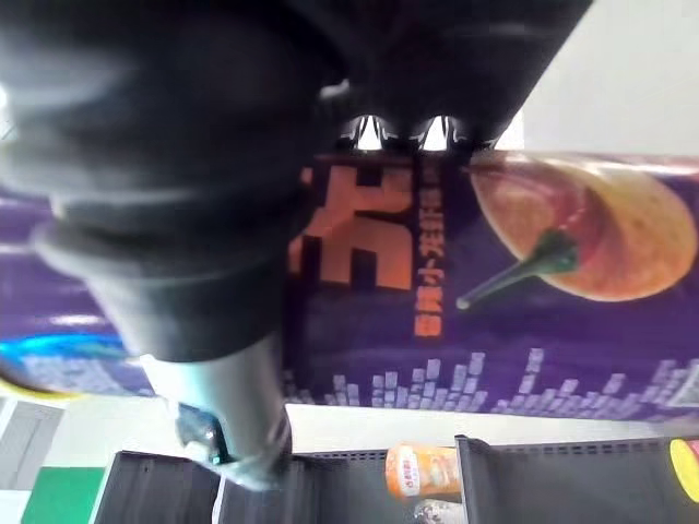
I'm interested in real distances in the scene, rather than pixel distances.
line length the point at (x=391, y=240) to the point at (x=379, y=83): 33mm.
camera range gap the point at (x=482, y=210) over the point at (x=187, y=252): 28mm.
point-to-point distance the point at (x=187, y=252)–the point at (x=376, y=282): 41mm.
